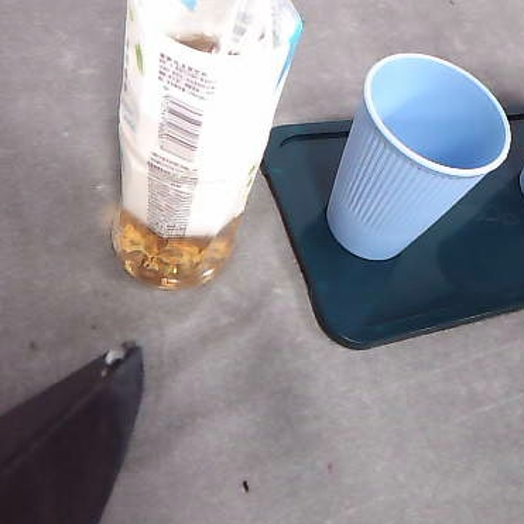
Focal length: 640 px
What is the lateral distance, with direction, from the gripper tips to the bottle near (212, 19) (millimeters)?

Left: 49 millimeters.

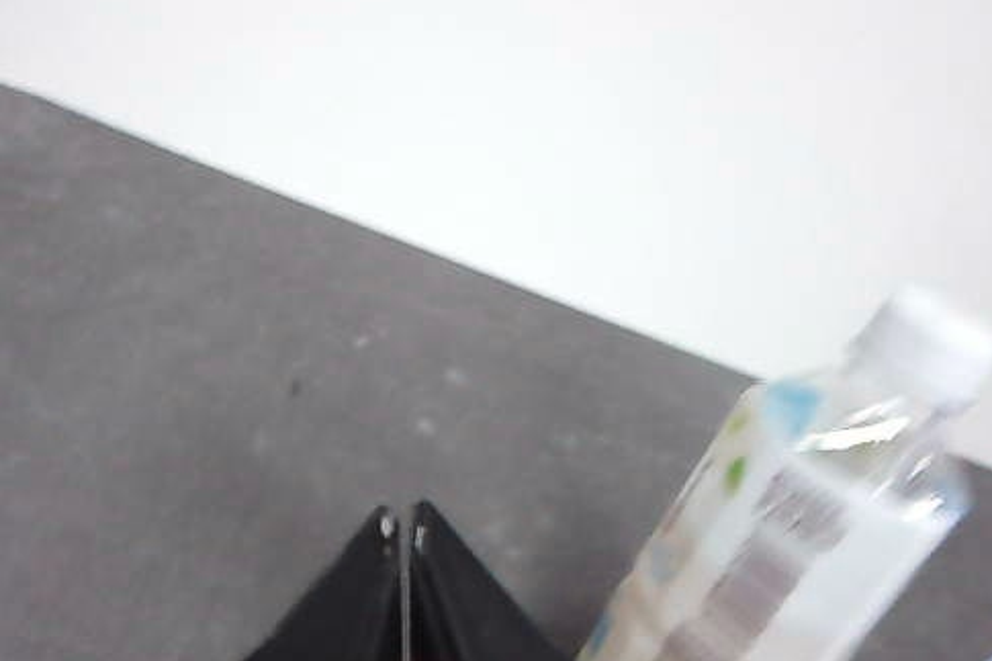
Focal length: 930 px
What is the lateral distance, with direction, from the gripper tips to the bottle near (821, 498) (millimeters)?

Right: 105 millimeters.

